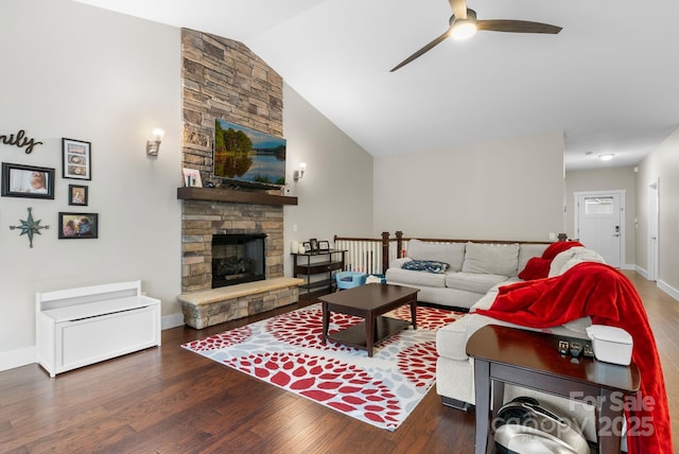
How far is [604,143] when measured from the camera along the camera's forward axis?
613 cm

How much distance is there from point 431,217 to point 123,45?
17.3ft

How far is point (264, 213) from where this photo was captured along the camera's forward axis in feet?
16.4

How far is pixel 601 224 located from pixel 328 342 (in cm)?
876

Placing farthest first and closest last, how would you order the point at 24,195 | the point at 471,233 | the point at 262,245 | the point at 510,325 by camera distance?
1. the point at 471,233
2. the point at 262,245
3. the point at 24,195
4. the point at 510,325

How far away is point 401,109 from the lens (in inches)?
218

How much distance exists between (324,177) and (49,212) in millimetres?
3813

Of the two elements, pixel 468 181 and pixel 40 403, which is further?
pixel 468 181

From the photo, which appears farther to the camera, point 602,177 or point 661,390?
point 602,177

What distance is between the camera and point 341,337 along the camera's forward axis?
10.6 feet

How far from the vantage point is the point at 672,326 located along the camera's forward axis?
393cm

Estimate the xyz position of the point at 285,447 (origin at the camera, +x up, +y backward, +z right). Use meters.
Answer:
(-1.16, -1.84, -0.28)

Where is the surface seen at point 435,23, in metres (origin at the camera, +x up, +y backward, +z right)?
(2.22, -3.81, 1.05)

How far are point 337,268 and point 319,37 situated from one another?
346 centimetres

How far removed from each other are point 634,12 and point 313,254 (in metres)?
4.52

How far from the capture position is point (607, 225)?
28.7 ft

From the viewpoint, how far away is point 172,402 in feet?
7.55

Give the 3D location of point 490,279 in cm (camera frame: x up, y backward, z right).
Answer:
(-66, -439, 190)

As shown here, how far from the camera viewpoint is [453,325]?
2.28 m

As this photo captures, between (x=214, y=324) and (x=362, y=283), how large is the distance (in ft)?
7.56

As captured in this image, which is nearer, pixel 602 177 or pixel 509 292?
pixel 509 292

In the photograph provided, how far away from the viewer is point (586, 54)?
3.78 meters

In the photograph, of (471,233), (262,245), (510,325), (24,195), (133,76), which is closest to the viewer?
(510,325)
